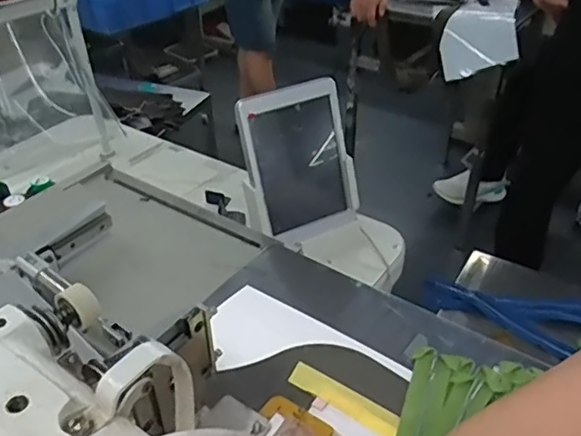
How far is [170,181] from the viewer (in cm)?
102.0

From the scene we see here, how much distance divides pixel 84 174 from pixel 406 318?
1.623ft

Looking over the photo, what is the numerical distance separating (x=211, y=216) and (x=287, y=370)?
0.893ft

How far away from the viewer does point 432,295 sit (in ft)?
3.178

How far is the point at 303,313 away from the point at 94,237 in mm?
247

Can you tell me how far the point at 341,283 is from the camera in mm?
623

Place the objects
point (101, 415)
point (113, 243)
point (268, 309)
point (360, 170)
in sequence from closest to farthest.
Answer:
point (101, 415) → point (268, 309) → point (113, 243) → point (360, 170)

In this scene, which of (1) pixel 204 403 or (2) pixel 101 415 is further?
(1) pixel 204 403

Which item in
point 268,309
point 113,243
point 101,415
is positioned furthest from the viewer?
point 113,243

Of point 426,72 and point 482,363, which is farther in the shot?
point 426,72

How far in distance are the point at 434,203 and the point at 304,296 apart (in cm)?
165.1

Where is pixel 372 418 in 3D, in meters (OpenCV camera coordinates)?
(0.069, 0.169, 0.488)

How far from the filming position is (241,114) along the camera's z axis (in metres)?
0.740

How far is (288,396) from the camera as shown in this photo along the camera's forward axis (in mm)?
501

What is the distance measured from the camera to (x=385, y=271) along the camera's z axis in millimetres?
805

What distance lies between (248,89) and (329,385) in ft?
7.148

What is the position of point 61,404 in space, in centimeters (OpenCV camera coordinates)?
(-7.9, 6.4, 19.7)

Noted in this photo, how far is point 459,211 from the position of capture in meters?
2.130

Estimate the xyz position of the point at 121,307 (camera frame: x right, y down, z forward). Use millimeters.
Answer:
(-180, 95, 613)

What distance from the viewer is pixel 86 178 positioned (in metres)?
0.803

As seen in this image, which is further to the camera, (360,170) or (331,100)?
(360,170)

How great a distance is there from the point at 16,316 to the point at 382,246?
672 millimetres

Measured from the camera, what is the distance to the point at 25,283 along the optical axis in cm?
47.8
